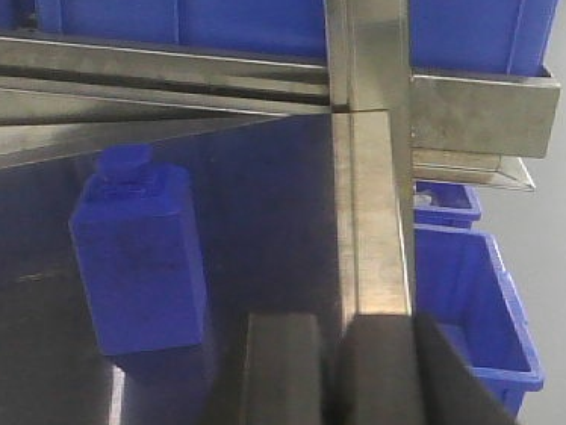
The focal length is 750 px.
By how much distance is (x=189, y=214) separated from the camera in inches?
13.54

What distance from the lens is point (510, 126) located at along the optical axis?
633 mm

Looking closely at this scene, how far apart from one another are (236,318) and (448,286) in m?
1.026

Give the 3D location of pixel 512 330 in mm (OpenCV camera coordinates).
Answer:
(316, 163, 1031)

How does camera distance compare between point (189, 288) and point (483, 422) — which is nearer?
point (483, 422)

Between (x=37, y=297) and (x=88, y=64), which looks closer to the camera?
(x=37, y=297)

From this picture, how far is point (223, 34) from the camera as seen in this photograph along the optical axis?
64.2 cm

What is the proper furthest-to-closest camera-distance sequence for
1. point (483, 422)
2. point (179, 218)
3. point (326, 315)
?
point (326, 315)
point (179, 218)
point (483, 422)

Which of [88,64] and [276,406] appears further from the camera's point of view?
[88,64]

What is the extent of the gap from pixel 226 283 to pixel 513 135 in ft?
1.164

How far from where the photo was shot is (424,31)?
0.632 meters

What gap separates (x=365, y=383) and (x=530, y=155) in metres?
0.595

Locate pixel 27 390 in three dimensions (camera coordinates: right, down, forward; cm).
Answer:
(-10.6, 7.5, 33.2)

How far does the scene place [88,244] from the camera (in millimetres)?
329

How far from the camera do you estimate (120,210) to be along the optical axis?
1.064 ft

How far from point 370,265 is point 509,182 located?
1.064ft

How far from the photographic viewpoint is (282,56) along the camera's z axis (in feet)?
2.053

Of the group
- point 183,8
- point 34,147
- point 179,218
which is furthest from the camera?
point 183,8

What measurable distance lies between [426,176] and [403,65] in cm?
13.3

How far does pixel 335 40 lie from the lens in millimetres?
577

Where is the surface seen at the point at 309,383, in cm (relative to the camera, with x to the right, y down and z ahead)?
(0.3, 2.2, 9.7)

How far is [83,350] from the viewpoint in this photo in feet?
1.152

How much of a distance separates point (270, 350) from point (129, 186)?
238mm
